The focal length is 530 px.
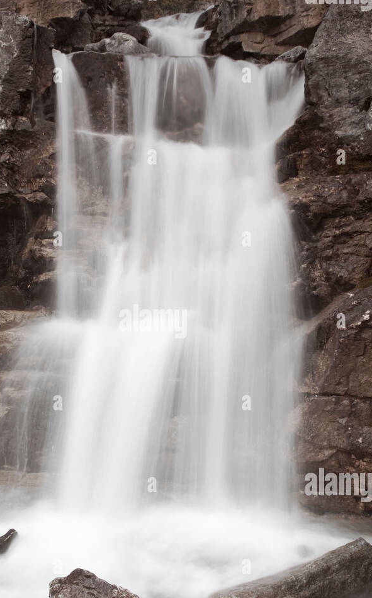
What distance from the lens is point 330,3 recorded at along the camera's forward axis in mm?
15321

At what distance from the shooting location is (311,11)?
53.2 feet

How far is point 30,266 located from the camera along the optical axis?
35.2 feet

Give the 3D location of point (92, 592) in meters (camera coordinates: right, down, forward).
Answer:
(-0.80, 2.51, 4.30)

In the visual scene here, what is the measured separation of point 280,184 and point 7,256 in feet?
18.7

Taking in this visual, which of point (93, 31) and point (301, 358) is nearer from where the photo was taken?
point (301, 358)

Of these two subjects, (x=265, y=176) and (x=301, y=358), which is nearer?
(x=301, y=358)

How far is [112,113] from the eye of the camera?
12.8 meters

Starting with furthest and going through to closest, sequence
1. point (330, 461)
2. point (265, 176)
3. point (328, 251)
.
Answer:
1. point (265, 176)
2. point (328, 251)
3. point (330, 461)

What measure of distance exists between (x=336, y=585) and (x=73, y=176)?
9282 millimetres

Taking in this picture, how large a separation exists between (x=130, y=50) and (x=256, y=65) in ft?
12.0

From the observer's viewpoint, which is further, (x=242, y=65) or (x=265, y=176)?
(x=242, y=65)

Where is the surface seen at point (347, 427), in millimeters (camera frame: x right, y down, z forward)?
(2168, 1739, 7162)

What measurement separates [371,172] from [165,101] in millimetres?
5751

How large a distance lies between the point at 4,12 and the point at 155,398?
910 cm

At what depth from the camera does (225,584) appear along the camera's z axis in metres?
5.15

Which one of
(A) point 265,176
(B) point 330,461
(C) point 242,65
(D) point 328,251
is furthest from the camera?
(C) point 242,65

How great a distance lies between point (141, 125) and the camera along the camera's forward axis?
42.3ft

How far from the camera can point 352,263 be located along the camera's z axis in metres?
8.70

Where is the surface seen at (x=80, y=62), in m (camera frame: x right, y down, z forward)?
(-2.52, -5.56, 13.03)

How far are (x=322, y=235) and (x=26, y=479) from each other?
616cm

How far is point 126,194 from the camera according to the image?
1157 cm

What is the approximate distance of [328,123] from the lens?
34.8 feet
